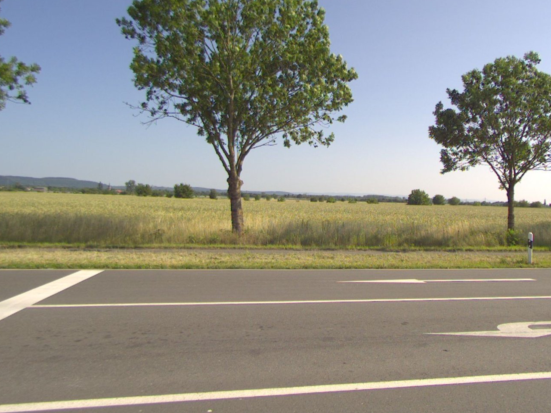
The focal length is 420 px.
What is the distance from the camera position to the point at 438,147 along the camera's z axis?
23.0 metres

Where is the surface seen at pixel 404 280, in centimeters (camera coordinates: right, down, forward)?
(268, 148, 861)

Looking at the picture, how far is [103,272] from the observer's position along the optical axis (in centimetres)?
925

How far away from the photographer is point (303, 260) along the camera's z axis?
11.6m

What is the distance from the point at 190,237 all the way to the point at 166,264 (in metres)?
8.04

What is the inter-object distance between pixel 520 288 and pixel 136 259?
8.98m

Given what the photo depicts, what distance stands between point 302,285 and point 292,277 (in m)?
0.78

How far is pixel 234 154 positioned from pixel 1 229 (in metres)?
10.1

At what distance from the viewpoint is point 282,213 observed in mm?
27156

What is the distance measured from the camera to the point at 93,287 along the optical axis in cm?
742

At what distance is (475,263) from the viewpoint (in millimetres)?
12122

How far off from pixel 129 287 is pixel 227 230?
39.0ft

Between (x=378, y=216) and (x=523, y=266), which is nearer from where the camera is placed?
(x=523, y=266)

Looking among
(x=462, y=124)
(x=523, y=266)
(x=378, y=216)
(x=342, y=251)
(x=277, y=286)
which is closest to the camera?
(x=277, y=286)

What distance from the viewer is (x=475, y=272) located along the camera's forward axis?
10.2 m

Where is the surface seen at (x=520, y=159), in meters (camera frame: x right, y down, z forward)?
(14.79, -2.73, 24.55)

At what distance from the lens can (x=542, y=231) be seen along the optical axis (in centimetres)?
2251

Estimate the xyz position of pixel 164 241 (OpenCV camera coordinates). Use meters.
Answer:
(-4.61, 1.41, 18.05)

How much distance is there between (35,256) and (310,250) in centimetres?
841

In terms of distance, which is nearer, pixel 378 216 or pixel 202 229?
pixel 202 229

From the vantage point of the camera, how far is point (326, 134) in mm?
19897

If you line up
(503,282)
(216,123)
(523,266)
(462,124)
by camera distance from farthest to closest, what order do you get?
(462,124)
(216,123)
(523,266)
(503,282)

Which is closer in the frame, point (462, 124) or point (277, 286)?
point (277, 286)
